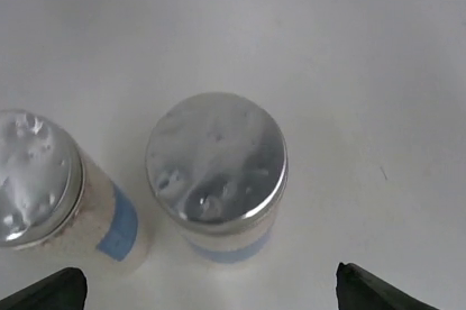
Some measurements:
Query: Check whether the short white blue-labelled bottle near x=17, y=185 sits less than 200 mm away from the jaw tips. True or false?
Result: True.
